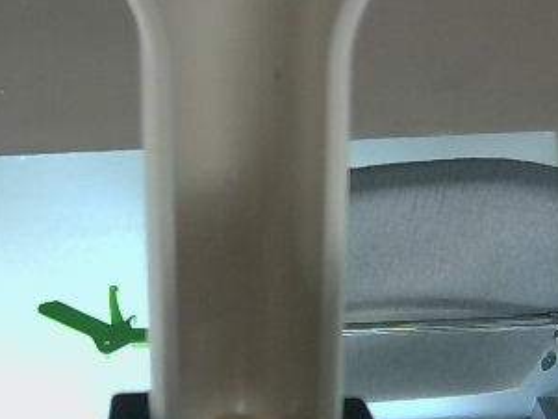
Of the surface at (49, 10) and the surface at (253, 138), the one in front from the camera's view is the surface at (253, 138).
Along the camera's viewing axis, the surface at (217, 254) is 139 mm out.
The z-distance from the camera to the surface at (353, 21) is 141 mm.
